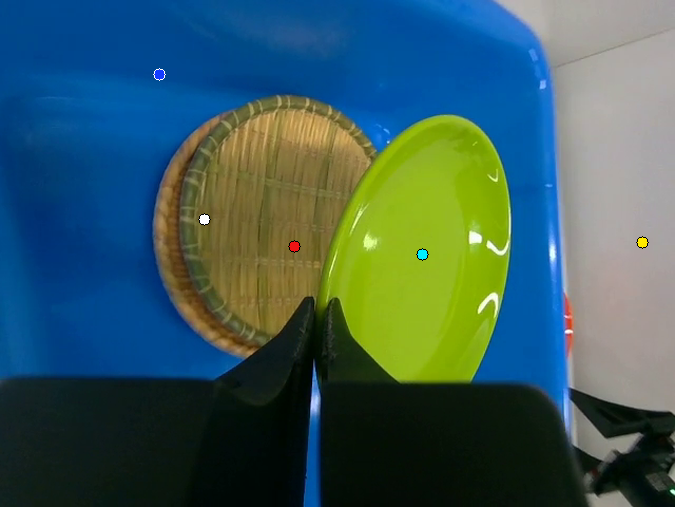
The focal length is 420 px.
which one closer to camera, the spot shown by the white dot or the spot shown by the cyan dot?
spot shown by the cyan dot
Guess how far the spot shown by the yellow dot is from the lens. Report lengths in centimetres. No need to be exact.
64
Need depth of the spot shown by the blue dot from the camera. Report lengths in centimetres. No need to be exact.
23
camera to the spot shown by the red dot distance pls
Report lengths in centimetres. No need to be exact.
30
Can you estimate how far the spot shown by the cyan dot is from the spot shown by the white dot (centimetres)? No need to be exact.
13
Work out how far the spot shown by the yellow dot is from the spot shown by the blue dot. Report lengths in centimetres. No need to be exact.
71
